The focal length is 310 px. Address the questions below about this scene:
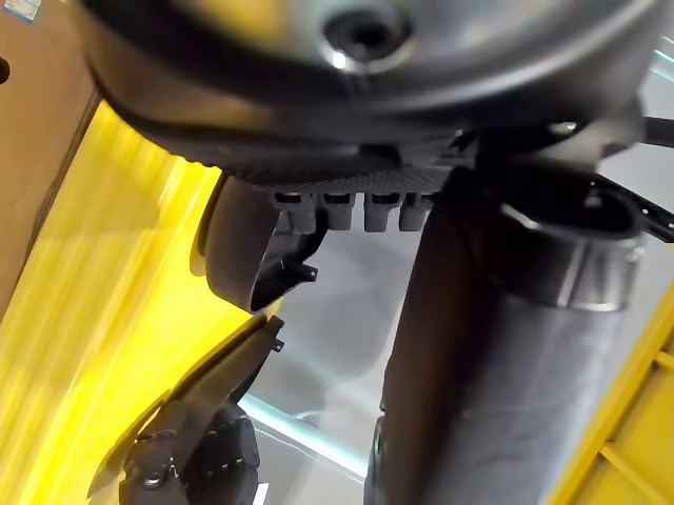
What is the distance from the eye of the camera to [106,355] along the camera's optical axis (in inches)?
6.23

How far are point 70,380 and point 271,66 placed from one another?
179mm

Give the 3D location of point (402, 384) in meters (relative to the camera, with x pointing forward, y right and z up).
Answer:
(0.063, 0.010, -0.023)

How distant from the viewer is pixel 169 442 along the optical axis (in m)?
0.231

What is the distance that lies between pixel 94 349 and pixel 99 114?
0.349ft

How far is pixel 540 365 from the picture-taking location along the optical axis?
4.5 centimetres

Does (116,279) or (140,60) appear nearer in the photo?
(140,60)

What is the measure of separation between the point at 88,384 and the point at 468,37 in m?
0.207

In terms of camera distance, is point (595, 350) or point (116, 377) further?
point (116, 377)

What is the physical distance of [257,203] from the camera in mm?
151

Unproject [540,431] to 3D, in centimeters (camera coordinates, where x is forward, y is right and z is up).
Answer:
(5.0, 3.0, -2.5)

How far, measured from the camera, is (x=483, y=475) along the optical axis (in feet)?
0.181

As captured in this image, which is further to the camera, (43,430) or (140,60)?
(43,430)

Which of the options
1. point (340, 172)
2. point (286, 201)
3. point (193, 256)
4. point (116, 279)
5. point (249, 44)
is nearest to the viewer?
point (249, 44)

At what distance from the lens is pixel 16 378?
0.145 meters

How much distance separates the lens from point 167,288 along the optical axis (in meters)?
0.181

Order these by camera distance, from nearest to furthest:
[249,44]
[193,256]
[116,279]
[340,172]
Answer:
[249,44] → [340,172] → [116,279] → [193,256]

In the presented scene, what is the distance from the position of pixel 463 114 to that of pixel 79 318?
0.578ft

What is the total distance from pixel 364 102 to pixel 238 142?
0.022 m

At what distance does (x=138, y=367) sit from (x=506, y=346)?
220 millimetres

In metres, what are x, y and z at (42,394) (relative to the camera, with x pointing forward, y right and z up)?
(0.146, -0.148, -0.058)

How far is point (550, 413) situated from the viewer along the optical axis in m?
0.049

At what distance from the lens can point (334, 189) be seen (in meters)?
0.075
